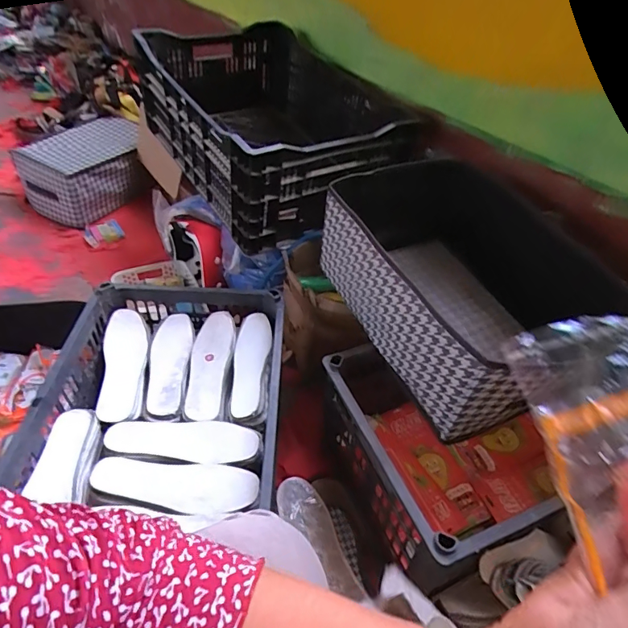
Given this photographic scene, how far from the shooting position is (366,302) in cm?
71.3

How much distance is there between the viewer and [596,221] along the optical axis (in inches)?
29.96

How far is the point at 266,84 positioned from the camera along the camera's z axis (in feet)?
4.136

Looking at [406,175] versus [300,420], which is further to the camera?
[300,420]

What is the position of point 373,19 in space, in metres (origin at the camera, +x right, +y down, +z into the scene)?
(0.132, -0.649, 0.997)

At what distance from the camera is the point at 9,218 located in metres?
1.605

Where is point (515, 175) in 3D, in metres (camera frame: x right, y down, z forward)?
(0.373, -0.257, 0.836)

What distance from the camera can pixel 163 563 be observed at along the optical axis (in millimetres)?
259

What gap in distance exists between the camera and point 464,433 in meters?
0.637

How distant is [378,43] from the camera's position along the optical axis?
3.388ft

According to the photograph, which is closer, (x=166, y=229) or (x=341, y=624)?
(x=341, y=624)

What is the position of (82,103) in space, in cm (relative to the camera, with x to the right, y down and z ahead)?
(-93.1, -84.6, 181.8)

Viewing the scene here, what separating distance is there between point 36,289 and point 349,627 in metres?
1.358

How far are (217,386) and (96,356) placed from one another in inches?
9.41

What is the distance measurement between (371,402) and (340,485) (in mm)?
160

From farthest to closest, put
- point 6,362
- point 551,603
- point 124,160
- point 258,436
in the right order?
1. point 124,160
2. point 6,362
3. point 258,436
4. point 551,603

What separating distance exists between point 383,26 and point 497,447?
917mm

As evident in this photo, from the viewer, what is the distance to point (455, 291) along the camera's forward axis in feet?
2.723

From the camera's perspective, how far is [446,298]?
830 millimetres

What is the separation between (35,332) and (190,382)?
439mm

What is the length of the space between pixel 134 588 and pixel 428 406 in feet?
1.560

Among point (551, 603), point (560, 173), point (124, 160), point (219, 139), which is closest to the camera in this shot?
point (551, 603)

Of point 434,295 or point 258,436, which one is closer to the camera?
point 258,436
